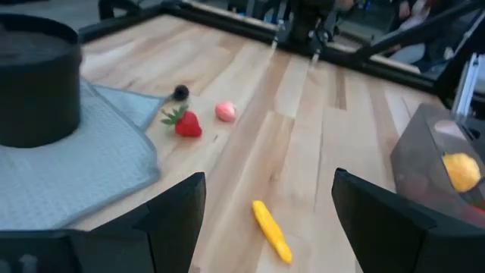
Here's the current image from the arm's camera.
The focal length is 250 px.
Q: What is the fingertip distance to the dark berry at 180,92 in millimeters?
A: approximately 297 millimetres
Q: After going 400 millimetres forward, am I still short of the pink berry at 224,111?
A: no
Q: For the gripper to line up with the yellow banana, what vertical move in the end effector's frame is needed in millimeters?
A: down 106 millimetres
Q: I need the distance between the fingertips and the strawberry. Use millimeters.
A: approximately 218 millimetres
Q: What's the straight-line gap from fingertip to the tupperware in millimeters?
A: approximately 260 millimetres
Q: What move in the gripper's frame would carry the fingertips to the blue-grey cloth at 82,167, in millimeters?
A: left 177 millimetres; down 57 millimetres; forward 127 millimetres
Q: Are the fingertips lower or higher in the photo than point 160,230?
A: higher
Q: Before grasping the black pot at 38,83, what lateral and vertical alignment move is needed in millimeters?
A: left 194 millimetres; up 28 millimetres
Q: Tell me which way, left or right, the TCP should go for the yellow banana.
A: right
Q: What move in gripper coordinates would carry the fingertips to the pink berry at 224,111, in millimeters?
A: left 41 millimetres; down 29 millimetres; forward 252 millimetres
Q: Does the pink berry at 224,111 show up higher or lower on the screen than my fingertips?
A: higher
